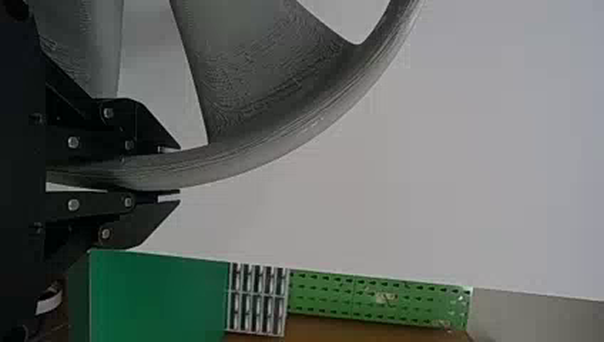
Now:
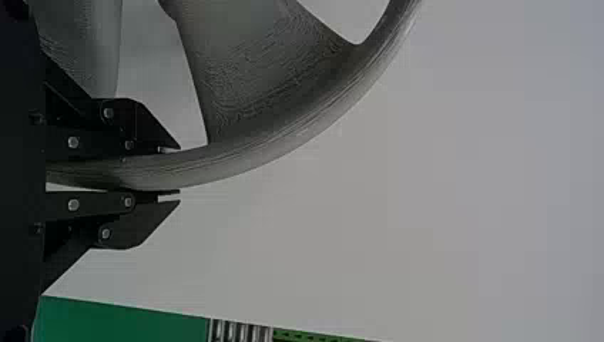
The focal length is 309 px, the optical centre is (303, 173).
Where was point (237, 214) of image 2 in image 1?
[251, 175]
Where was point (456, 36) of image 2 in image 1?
[428, 16]
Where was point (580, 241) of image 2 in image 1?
[540, 186]
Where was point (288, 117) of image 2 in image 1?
moved
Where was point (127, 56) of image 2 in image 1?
[155, 47]
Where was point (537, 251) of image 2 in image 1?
[504, 196]
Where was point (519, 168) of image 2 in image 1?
[486, 126]
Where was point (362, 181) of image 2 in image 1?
[353, 143]
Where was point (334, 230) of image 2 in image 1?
[331, 184]
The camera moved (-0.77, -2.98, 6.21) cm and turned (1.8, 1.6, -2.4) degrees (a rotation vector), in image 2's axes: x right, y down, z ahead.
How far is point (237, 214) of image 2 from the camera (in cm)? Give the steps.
Match in image 1: (251, 175)
Lens distortion: small
With the camera's turn undone = (251, 175) rotated by (-1.8, -1.6, 2.4) degrees = (242, 182)
Shift in y = 182 - 214 = -32 px
Pixels from centre = 182 - 173 = 9 px
Depth = (focal length · move down - pixels from centre · move ahead) / shift = (309 · (-2.98) - 9 · 6.21) / (-32) = (-920.82 - 55.89) / (-32) = -976.71 / (-32) = 30.5 cm
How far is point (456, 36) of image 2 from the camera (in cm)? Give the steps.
Match in image 1: (428, 16)
Lens distortion: small
With the camera's turn undone = (428, 16) rotated by (-1.8, -1.6, 2.4) degrees = (422, 35)
Shift in x = 422 - 456 = -34 px
Pixels from centre = 422 - 303 = 119 px
Depth = (focal length · move right - pixels from centre · move ahead) / shift = (309 · (-0.77) - 119 · 6.21) / (-34) = (-237.93 - 738.99) / (-34) = -976.92 / (-34) = 28.7 cm
